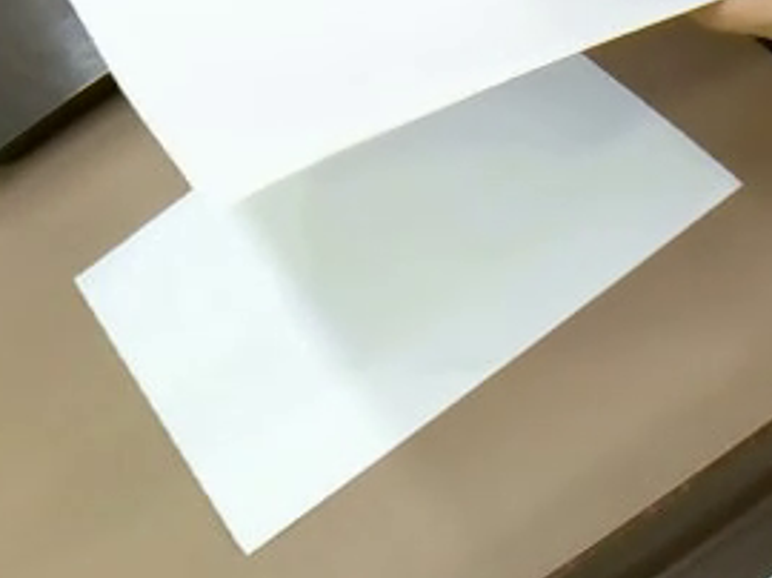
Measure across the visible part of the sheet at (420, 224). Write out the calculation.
Actual span: about 29.9 cm
Opposite edges: (160, 418), (613, 82)
Apparent span = sqrt((613 - 160)^2 + (418 - 82)^2) = 564 px
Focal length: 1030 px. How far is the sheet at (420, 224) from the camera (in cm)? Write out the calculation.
Distance = focal length * actual span / apparent span = 1030 * 29.9 / 564 = 54.6 cm
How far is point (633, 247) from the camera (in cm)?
47.8
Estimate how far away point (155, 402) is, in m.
0.53
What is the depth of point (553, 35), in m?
0.35
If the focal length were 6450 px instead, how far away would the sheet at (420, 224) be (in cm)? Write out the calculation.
Distance = focal length * actual span / apparent span = 6450 * 29.9 / 564 = 341.9 cm
